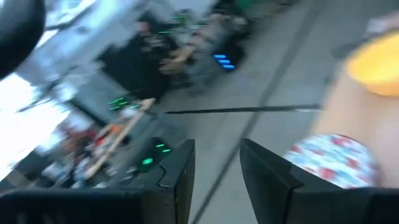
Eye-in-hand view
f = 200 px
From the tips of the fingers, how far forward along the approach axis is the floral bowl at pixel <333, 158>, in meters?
0.14 meters

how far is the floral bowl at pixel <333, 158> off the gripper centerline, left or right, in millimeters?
right by 174 millimeters

